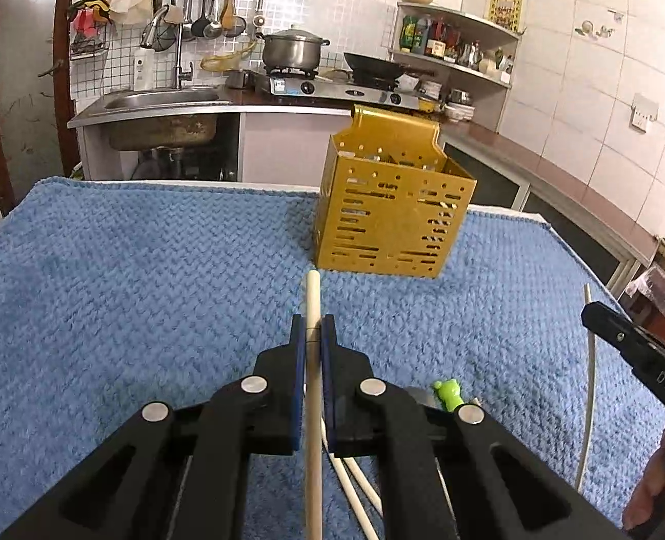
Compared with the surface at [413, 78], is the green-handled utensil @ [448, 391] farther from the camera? No
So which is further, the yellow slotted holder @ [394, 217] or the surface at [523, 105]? The surface at [523, 105]
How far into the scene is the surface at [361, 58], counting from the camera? Approximately 1190 millimeters
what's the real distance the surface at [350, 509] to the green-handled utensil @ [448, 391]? Approximately 125 millimeters
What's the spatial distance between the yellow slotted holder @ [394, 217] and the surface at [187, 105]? Approximately 896 millimeters
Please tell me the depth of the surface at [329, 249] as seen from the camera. Approximately 335 millimeters
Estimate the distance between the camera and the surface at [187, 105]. Approximately 854 millimeters
